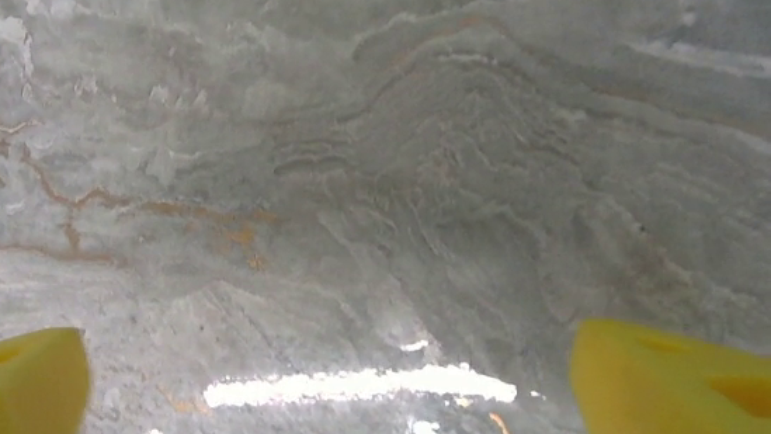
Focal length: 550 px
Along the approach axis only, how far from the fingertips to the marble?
4.3 centimeters
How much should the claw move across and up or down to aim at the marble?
0.3 centimeters left, then 2.7 centimeters up
